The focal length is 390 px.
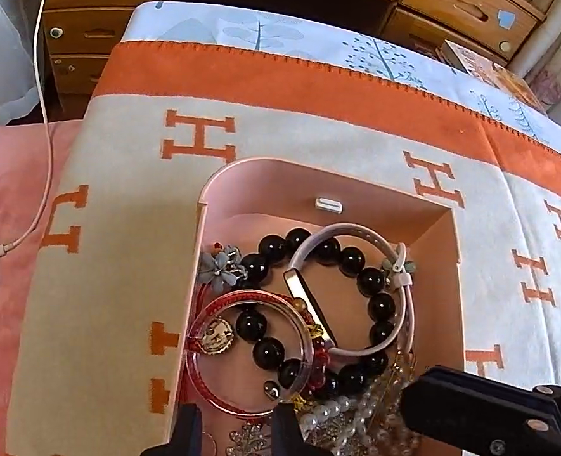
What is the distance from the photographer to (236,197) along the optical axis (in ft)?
0.646

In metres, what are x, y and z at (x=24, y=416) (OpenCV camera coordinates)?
(-0.121, 0.084, 0.139)

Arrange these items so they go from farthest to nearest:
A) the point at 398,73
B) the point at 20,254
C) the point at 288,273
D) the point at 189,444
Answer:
the point at 398,73
the point at 20,254
the point at 288,273
the point at 189,444

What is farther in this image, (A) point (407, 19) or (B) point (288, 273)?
(A) point (407, 19)

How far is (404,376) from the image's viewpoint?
0.612ft

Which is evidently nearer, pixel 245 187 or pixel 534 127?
pixel 245 187

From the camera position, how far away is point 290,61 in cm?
31.8

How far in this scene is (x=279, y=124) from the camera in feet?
0.888

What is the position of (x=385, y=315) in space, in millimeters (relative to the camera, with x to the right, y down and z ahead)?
(57, 45, 201)

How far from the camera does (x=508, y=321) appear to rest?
0.239 m

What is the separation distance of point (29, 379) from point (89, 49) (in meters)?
1.013

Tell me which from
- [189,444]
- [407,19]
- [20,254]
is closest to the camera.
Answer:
[189,444]

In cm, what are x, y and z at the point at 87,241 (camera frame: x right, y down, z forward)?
(-10.2, 0.4, 19.2)

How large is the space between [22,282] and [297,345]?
0.879 feet

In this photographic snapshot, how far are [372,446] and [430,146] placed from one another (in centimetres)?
23.8

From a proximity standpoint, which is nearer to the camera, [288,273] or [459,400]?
[459,400]

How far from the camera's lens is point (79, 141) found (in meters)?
0.228

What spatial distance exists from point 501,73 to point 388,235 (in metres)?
0.741

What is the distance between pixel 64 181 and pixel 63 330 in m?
0.094

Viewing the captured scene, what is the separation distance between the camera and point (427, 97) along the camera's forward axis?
1.136 feet

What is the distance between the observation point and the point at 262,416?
15.9 centimetres

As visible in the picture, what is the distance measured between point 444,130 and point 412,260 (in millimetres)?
161

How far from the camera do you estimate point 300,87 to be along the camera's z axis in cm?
30.0
